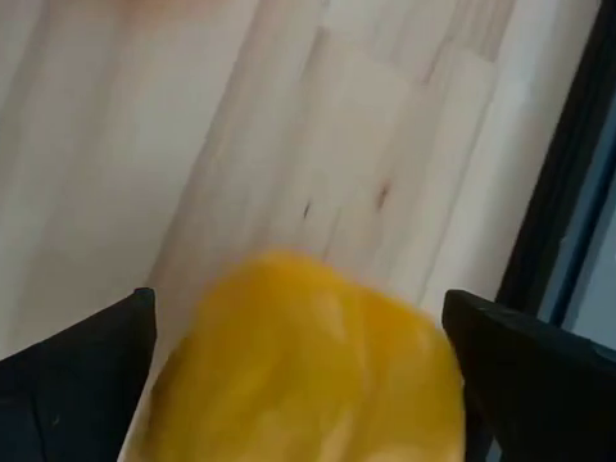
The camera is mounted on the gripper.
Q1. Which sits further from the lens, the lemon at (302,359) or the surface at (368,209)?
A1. the surface at (368,209)

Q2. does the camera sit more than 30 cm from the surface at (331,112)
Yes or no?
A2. no

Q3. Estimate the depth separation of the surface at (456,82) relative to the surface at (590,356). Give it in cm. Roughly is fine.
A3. 10 cm

